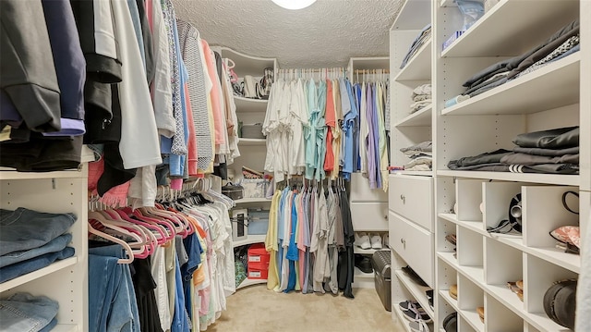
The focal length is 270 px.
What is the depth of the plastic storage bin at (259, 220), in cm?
255.7
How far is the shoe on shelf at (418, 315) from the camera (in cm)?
171.1
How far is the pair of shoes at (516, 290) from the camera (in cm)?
92.9
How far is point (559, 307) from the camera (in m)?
0.701
